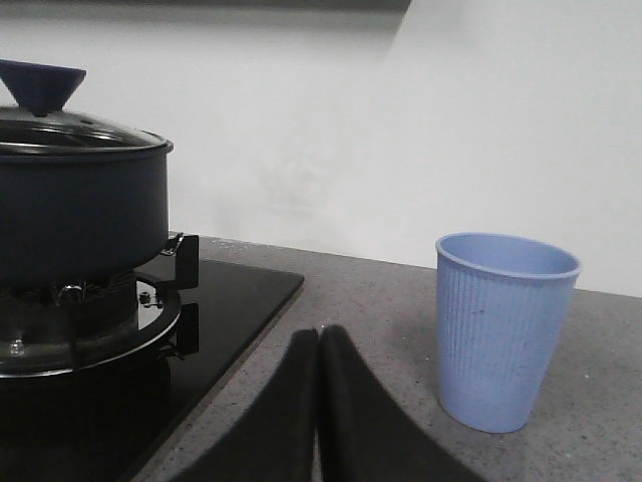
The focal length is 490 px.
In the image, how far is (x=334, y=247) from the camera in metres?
0.607

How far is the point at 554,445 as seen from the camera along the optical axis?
0.293m

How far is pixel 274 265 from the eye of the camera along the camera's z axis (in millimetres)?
551

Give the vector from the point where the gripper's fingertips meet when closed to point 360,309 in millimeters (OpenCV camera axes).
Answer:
(37, 43, 343)

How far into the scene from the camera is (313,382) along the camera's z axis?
86mm

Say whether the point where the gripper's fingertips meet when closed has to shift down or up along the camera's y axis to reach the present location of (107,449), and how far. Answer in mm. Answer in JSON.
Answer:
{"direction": "down", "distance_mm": 83}

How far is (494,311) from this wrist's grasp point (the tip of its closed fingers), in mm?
174

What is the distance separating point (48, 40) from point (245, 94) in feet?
0.864

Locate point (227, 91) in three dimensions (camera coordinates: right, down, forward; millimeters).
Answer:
(-107, -162, 586)

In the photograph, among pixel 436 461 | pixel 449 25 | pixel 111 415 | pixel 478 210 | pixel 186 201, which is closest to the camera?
pixel 436 461

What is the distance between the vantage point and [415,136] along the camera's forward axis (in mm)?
549

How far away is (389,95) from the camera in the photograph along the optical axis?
54.5 centimetres

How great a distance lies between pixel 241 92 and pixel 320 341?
0.523m

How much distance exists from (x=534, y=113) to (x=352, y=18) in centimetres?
21.6

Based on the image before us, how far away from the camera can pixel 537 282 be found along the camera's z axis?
25.6 cm

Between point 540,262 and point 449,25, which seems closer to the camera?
point 540,262

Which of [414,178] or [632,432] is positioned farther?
[414,178]

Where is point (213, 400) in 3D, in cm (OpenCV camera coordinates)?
(-6.7, 10.9, 31.7)

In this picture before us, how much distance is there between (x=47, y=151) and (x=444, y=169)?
398 millimetres

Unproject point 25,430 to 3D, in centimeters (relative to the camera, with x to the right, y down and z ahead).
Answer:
(-15.8, 10.9, 26.9)

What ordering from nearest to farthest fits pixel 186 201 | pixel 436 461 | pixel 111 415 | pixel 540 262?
pixel 436 461, pixel 111 415, pixel 540 262, pixel 186 201

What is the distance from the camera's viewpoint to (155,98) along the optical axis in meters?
0.608

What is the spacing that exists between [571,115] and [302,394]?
0.520 m

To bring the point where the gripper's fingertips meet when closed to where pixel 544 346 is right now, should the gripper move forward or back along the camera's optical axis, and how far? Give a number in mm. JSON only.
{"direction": "forward", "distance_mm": 159}

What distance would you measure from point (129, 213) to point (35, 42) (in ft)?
1.426

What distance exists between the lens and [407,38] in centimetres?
52.6

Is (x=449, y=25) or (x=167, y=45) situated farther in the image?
(x=167, y=45)
